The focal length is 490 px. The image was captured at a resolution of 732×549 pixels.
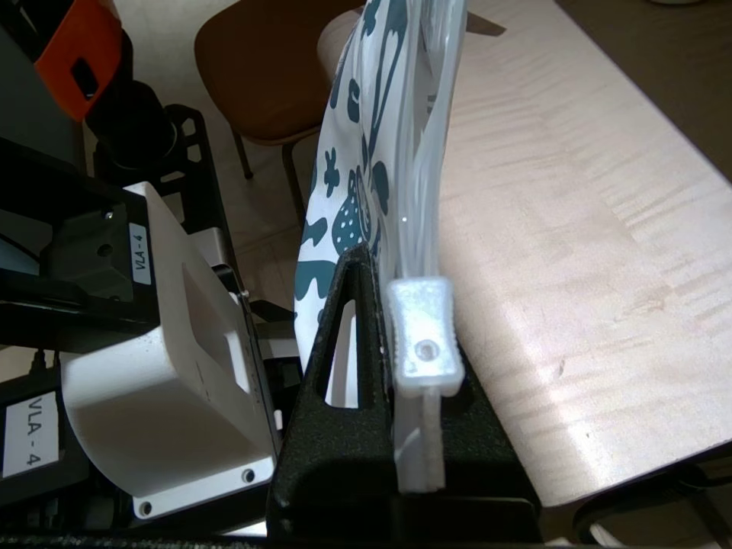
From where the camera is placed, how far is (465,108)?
410 mm

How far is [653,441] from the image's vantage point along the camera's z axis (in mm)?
282

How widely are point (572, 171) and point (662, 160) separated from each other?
0.06 m

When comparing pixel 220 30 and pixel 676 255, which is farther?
pixel 220 30

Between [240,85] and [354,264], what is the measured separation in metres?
0.89

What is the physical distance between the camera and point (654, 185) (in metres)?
0.36

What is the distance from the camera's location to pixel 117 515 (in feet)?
1.38

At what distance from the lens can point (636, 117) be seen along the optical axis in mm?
387

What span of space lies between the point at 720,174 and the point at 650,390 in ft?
0.56

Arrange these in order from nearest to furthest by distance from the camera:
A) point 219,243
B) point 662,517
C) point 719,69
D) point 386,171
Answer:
1. point 386,171
2. point 719,69
3. point 219,243
4. point 662,517

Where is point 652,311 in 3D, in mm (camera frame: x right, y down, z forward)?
(179, 23, 316)

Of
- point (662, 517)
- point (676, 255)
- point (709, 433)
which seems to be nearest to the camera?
point (709, 433)

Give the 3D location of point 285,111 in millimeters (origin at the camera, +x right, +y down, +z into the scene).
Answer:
(-147, -292, 861)

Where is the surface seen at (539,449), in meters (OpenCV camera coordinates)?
(0.101, 0.102, 0.292)

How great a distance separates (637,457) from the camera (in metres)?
0.28

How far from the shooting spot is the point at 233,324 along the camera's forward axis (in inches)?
17.45

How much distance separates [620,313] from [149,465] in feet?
1.12

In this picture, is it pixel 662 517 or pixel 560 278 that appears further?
pixel 662 517

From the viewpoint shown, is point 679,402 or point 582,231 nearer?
point 679,402

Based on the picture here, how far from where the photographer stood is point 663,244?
1.105ft

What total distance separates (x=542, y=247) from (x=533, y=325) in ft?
0.19

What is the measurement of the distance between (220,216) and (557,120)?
0.38 metres

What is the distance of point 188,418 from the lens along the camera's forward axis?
0.974 ft
